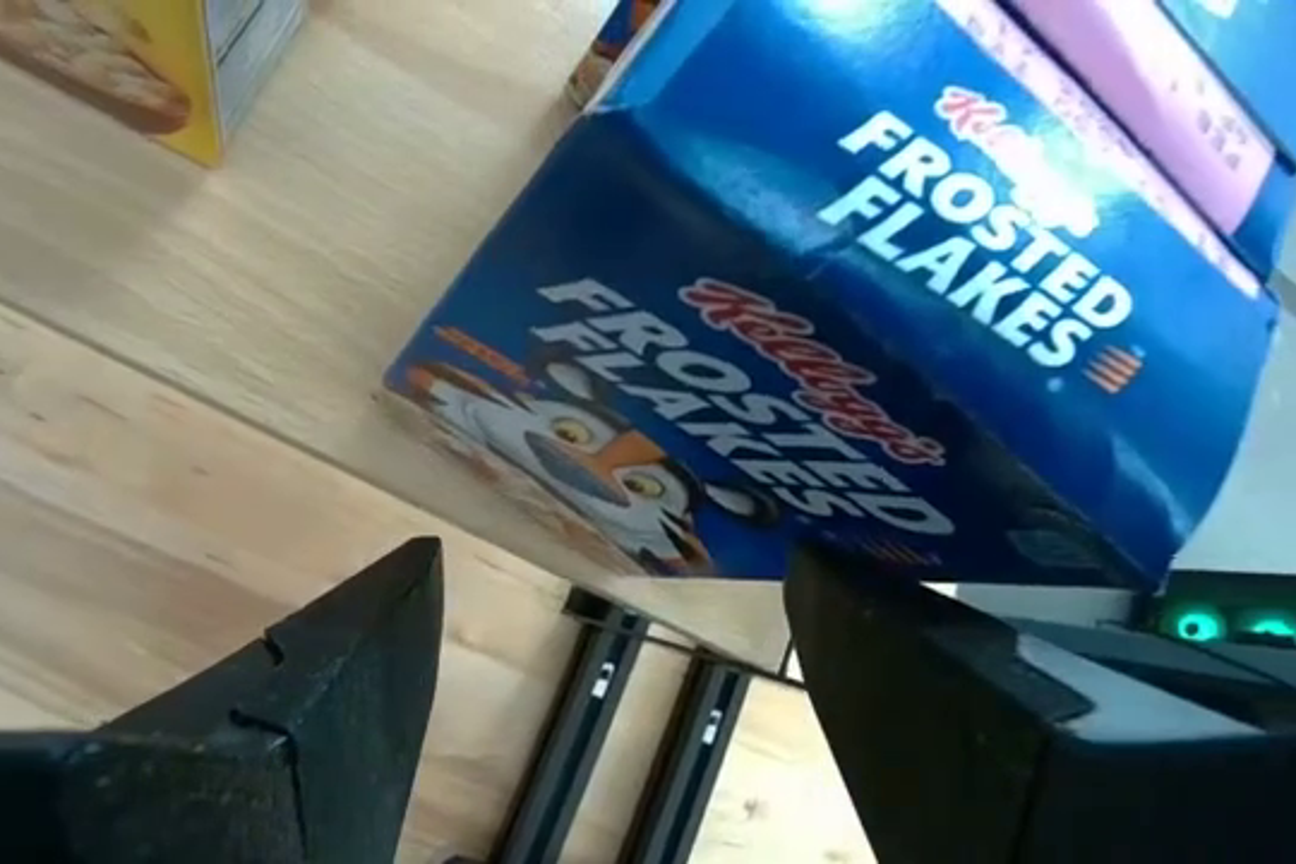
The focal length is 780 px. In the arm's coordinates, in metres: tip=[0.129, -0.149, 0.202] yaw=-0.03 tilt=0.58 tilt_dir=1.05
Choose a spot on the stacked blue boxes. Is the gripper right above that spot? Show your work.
Stacked blue boxes: pixel (850, 313)
Going straight down, the gripper lands at: (499, 556)
Gap right in the picture: about -0.005 m, ignoring height (the point only appears right of the landing spot because of the viewpoint)
Gap up in the picture: about 0.021 m
Picture right, in the arm's axes = (cos(yaw), sin(yaw)) = (cos(-0.03), sin(-0.03)) = (1.000, -0.030)
Picture up, in the arm's axes = (-sin(yaw), cos(yaw)) = (0.030, 1.000)
Move = gap right * picture right + gap up * picture up = -0.005 * (1.000, -0.030) + 0.021 * (0.030, 1.000) = (-0.004, 0.021) m
Goal = tip + move = (0.129, -0.149) + (-0.004, 0.021) = (0.125, -0.128) m
Distance to move = sqrt((-0.004)^2 + 0.021^2) = 0.021 m
Lined up (within 0.02 m)? 0.021 >= 0.02, so no
